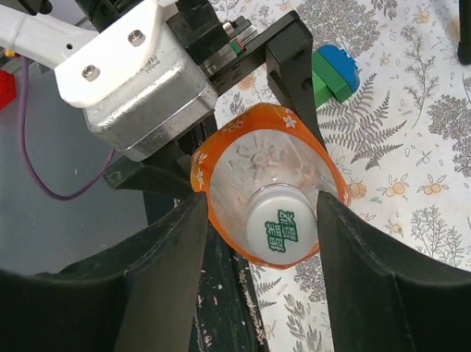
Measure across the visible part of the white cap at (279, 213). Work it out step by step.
Real span: about 3.3 cm
Endpoints: (277, 183), (284, 265)
Apparent span = sqrt((284 - 277)^2 + (265 - 183)^2) = 82 px
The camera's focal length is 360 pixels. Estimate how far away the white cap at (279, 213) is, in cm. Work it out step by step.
Distance = focal length * real span / apparent span = 360 * 3.3 / 82 = 14.5 cm
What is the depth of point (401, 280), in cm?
6.0
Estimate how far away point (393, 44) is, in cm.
44.0
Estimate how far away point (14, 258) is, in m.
0.65
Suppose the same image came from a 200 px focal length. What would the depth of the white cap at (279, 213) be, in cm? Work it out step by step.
Distance = focal length * real span / apparent span = 200 * 3.3 / 82 = 8.0 cm
